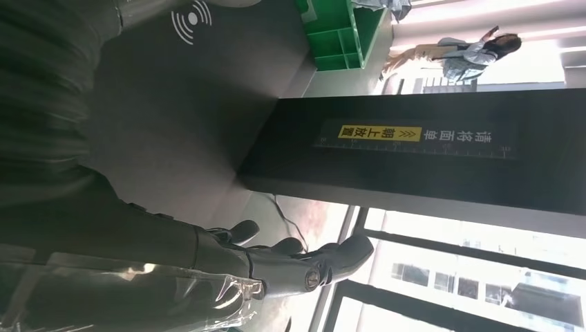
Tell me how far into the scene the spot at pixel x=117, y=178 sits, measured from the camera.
~233mm
